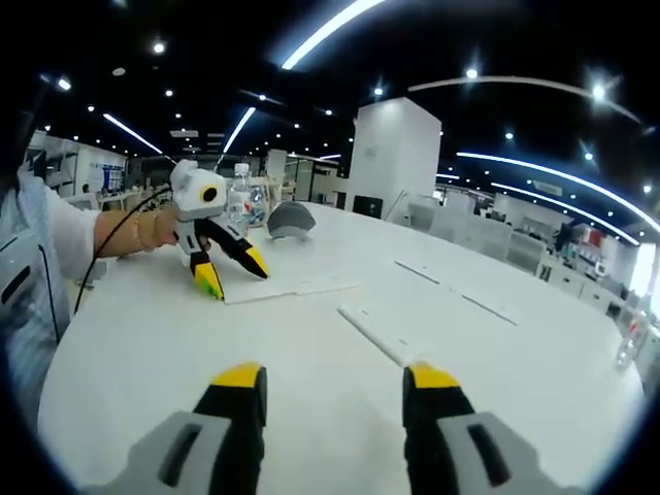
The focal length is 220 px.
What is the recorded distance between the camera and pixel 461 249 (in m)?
0.855

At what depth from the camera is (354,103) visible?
9.517ft

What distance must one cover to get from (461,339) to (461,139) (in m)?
4.523

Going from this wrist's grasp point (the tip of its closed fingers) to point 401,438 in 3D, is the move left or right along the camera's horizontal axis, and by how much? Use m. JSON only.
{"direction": "right", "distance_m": 0.033}

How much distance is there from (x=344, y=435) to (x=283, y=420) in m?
0.040

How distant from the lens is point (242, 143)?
4539mm

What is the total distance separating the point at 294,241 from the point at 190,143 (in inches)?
235.52

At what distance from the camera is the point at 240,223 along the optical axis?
1.387 feet

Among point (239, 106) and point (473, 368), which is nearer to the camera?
point (473, 368)

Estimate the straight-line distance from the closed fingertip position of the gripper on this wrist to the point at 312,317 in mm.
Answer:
109

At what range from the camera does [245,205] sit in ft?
1.399

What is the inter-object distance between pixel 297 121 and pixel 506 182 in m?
5.402

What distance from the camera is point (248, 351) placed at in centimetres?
16.4

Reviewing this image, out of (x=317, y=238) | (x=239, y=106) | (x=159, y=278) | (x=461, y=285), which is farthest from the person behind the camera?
(x=239, y=106)

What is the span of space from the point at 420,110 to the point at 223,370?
3.424m

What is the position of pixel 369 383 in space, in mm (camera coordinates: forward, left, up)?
(151, -29, -93)

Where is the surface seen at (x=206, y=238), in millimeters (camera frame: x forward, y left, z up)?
(304, 201, 41)

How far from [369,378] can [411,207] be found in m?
2.605

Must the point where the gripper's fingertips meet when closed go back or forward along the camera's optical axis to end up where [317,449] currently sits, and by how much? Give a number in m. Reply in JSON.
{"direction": "back", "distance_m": 0.035}

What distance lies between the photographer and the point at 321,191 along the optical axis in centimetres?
505.5

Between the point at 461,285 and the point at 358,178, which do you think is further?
the point at 358,178

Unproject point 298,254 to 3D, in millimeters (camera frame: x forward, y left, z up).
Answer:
(434, 69, 20)

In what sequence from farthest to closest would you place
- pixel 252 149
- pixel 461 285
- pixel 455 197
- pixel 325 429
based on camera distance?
pixel 252 149 > pixel 455 197 > pixel 461 285 > pixel 325 429

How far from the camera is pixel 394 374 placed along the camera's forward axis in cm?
16.1

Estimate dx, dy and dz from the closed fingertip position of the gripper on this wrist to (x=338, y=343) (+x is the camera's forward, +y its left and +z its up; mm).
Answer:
(67, 6, -19)

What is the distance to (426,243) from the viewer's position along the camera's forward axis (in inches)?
30.53

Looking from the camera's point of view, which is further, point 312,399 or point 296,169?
point 296,169
